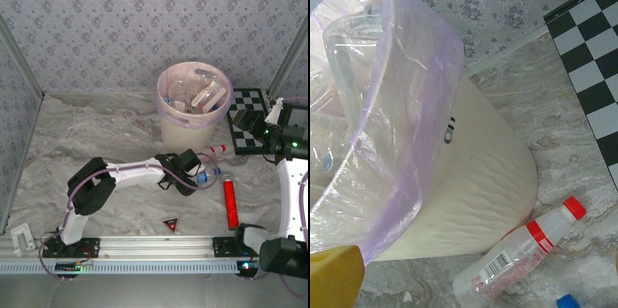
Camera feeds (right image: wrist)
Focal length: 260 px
Estimate how far the red-capped bottle near <516, 258> lies from the pale pink bag near <408, 124> in the physical scene. Give it in millimetres.
=> 239
For the red-capped bottle near <516, 258> and the pale pink bag near <408, 124>, whose distance to the camera is larger?
=> red-capped bottle
Does the red-capped bottle near <516, 258> fit in 120 millimetres of space side to side? Reply YES or NO.
=> YES
Give the true size of the red-capped bottle near <516, 258> along its longest axis. Give it in millimetres.
=> 207
